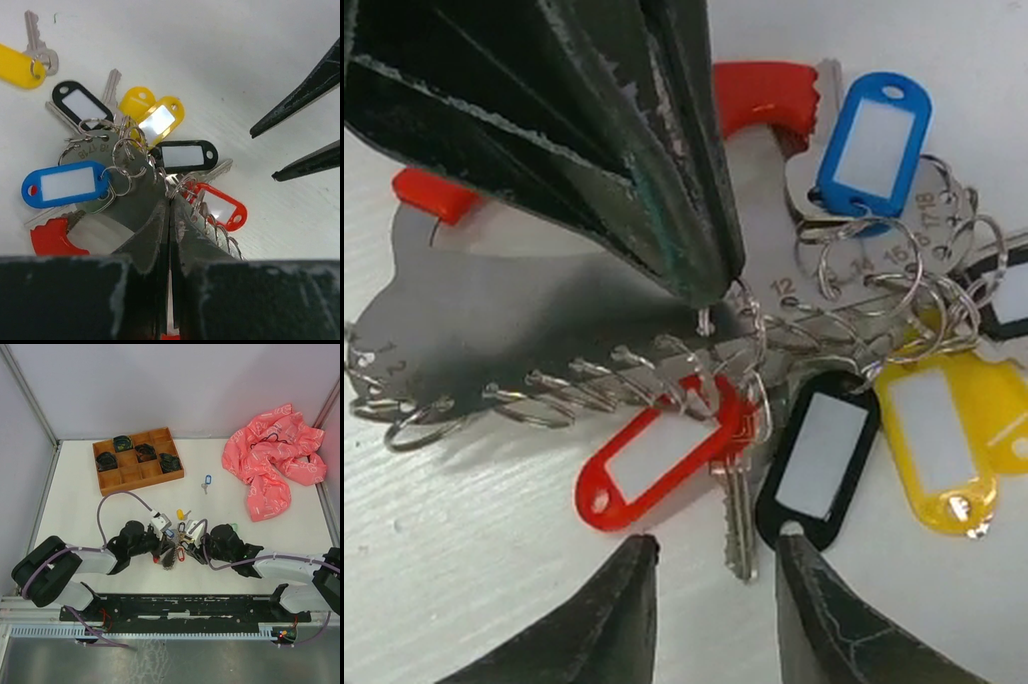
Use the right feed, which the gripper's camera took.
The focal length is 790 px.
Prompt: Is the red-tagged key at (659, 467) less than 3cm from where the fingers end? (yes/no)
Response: No.

